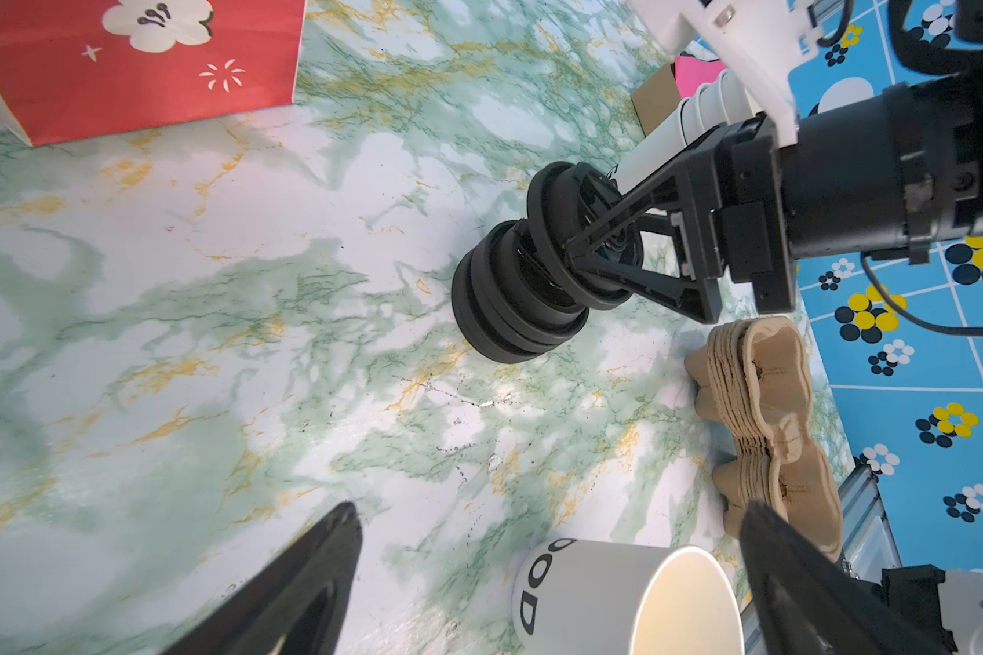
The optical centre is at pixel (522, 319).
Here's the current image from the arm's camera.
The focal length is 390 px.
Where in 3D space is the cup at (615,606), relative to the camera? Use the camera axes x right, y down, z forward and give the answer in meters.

(0.031, 0.134, 0.179)

